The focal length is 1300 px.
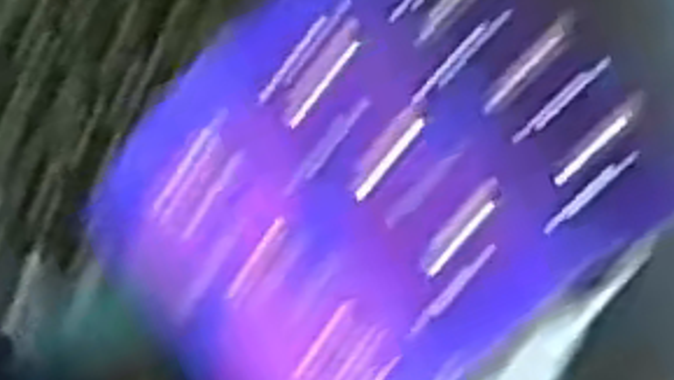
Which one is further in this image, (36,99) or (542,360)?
(36,99)

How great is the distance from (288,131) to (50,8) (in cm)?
81.8

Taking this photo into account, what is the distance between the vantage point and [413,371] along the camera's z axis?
0.395 metres

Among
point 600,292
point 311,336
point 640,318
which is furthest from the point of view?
point 640,318

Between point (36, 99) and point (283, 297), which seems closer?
point (283, 297)

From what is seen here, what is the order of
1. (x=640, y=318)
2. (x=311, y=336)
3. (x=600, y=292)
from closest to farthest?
1. (x=311, y=336)
2. (x=600, y=292)
3. (x=640, y=318)

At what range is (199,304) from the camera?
0.423 meters

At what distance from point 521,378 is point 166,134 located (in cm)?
14.9

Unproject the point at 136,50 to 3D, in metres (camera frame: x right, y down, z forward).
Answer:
(-0.179, -0.126, 1.200)

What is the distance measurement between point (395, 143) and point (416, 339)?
6.3 cm

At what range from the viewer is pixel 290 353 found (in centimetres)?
40.3

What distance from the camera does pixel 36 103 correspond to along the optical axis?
118.0 centimetres

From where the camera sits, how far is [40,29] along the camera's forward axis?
1194 millimetres

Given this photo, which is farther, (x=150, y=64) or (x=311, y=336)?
(x=150, y=64)

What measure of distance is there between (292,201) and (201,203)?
0.036 metres

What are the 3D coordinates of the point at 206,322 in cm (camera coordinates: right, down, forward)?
(-4.1, 4.2, 42.0)

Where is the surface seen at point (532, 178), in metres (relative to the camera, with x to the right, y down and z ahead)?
(0.063, -0.004, 0.415)

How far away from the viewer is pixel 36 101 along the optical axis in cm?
118.0

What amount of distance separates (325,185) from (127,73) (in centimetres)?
80.8

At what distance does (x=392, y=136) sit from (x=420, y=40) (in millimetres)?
45

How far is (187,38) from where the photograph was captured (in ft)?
3.877

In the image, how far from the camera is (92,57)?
1.197m

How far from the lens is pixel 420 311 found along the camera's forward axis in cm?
39.2
